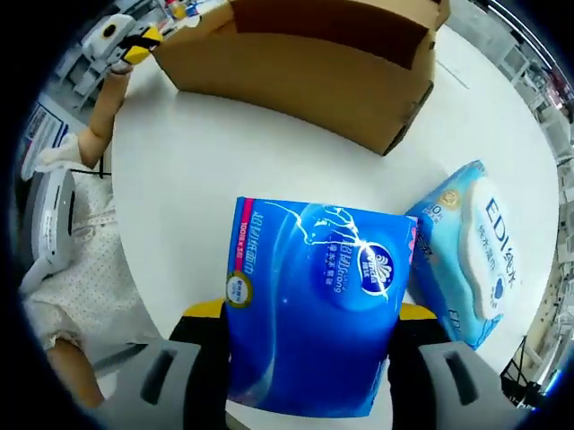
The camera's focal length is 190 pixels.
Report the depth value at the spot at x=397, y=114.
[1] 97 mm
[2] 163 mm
1
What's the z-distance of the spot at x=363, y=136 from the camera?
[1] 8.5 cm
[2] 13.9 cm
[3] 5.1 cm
2
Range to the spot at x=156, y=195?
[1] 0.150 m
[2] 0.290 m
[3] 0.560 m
1
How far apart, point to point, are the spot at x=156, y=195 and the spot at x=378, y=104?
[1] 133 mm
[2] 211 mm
2
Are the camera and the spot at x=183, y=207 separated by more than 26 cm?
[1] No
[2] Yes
1
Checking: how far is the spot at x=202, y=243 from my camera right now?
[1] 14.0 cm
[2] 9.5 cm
1
